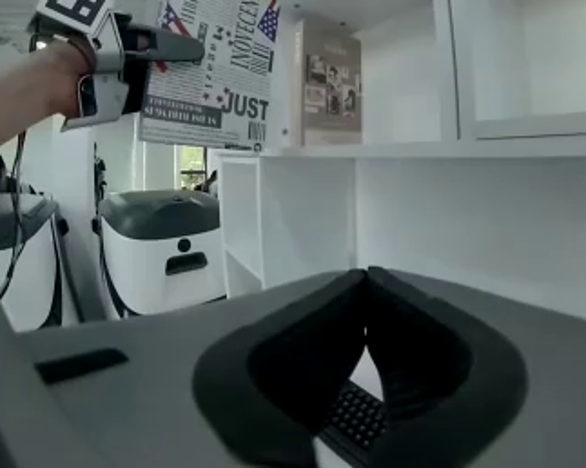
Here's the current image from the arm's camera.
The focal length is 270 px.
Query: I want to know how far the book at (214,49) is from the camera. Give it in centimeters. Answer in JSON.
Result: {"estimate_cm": 31.4}
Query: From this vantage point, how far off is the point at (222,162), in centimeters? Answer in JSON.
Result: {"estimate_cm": 74.0}
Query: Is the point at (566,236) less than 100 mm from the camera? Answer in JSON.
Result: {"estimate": false}
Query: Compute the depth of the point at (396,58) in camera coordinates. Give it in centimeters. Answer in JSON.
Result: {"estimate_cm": 45.0}
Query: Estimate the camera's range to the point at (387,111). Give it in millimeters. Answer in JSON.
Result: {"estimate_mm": 506}
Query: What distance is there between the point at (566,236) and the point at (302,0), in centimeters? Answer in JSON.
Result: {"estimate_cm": 63.0}
